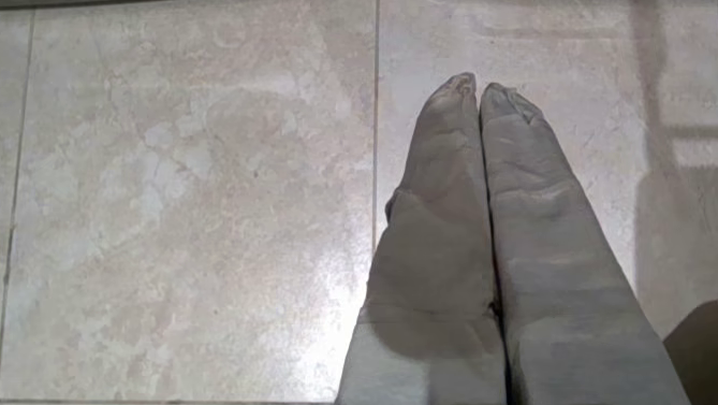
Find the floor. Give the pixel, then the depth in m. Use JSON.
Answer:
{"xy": [157, 188], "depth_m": 0.672}

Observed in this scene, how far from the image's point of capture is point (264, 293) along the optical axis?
0.66 m

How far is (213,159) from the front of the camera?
26.40 inches

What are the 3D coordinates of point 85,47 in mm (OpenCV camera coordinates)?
(-260, -149, 686)

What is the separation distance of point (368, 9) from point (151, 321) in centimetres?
35.2

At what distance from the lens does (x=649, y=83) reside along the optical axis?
2.120ft

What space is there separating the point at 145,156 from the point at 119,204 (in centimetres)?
5.0

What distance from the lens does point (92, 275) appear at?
670mm

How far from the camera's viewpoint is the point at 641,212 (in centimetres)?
63.6

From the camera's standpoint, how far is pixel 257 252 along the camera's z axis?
26.01 inches

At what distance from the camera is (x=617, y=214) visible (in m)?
0.64

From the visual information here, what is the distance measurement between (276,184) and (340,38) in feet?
0.50

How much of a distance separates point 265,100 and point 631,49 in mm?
352

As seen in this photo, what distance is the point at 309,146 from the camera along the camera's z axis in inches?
26.20

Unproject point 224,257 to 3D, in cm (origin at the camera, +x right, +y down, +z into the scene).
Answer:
(-12.1, 4.8, 66.2)
